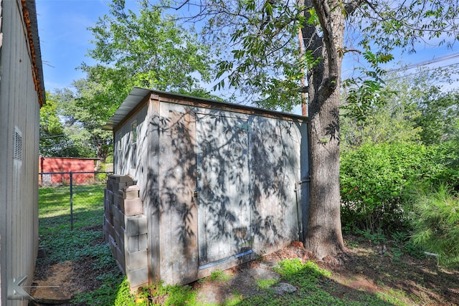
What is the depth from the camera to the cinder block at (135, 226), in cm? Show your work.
Opposite edges: (124, 225), (147, 225)
True size parallel to the image plane ≈ 26.5 cm
Size in pixels = 147 - 124 = 23 px
Focal length ≈ 220 px
Distance = focal length * true size / size in pixels = 220 * 26.5 / 23 = 253.5 cm
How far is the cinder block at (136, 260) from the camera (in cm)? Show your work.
Opposite edges: (125, 260), (147, 260)
True size parallel to the image plane ≈ 25.7 cm
Size in pixels = 147 - 125 = 22 px
Distance = focal length * true size / size in pixels = 220 * 25.7 / 22 = 257.0 cm
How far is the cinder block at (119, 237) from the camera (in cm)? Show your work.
Opposite edges: (120, 229), (121, 247)
True size parallel to the image plane ≈ 25.9 cm
Size in pixels = sqrt((121 - 120)^2 + (247 - 229)^2) = 18 px
Distance = focal length * true size / size in pixels = 220 * 25.9 / 18 = 316.6 cm
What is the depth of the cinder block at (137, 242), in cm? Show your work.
Opposite edges: (124, 243), (147, 243)
True size parallel to the image plane ≈ 27.0 cm
Size in pixels = 147 - 124 = 23 px
Distance = focal length * true size / size in pixels = 220 * 27.0 / 23 = 258.3 cm
